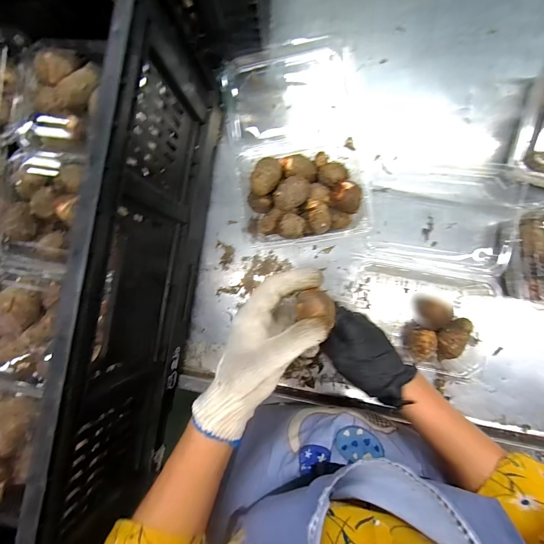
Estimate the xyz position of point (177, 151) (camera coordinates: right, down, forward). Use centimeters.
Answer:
(-11.7, -14.7, 37.4)

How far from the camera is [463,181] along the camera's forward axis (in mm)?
408

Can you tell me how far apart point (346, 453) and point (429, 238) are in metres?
0.299

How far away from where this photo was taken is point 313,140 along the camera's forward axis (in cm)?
45.0

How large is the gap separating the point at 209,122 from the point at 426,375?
467mm

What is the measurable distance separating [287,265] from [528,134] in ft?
1.102

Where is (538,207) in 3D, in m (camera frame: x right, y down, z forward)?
(0.315, -0.076, 0.360)

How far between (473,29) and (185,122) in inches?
16.61

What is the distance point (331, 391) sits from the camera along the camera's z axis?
0.443 m

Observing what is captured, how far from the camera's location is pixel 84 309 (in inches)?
9.39

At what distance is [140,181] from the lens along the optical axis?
1.057ft

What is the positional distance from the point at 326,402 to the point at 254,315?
25.5 cm

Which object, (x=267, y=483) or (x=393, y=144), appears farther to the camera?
(x=393, y=144)

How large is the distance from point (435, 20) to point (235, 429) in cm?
58.5

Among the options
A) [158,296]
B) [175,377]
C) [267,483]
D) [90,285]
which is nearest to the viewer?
[90,285]

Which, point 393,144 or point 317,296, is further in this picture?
point 393,144

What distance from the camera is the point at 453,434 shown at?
0.958 ft

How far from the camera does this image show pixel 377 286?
1.430 ft

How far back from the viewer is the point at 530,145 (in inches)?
14.14

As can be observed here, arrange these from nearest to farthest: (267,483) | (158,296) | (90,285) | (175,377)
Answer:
(90,285) → (267,483) → (158,296) → (175,377)

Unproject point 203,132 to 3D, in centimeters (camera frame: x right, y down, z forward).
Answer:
(-9.4, -19.0, 41.5)

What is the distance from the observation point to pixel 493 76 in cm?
42.2

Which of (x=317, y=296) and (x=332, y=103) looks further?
(x=332, y=103)
